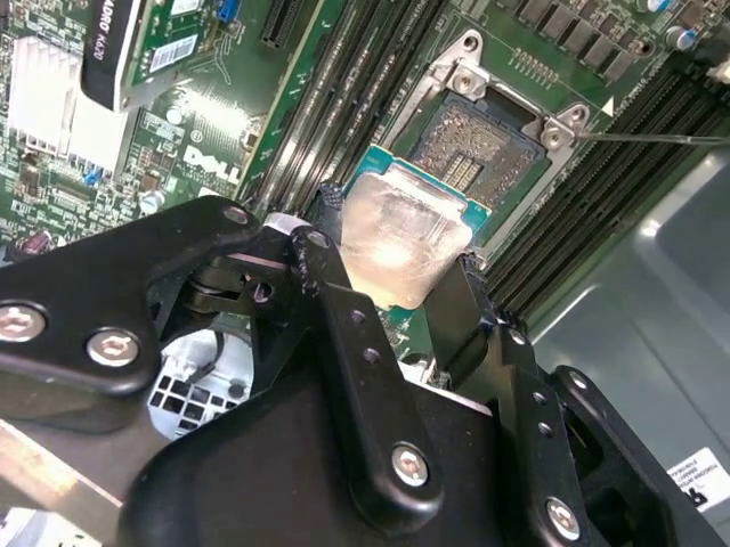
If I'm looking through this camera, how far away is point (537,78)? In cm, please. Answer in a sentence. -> Seen from the camera, point (537,78) lies at a depth of 18.1cm.
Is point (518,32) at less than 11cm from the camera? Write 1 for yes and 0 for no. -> 0
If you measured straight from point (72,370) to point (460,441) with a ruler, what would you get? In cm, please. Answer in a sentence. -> From point (72,370) to point (460,441) it is 6.1cm.
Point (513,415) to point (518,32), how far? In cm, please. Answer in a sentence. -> Point (513,415) and point (518,32) are 15.0cm apart.
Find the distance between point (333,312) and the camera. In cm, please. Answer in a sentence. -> Seen from the camera, point (333,312) lies at a depth of 8.4cm.
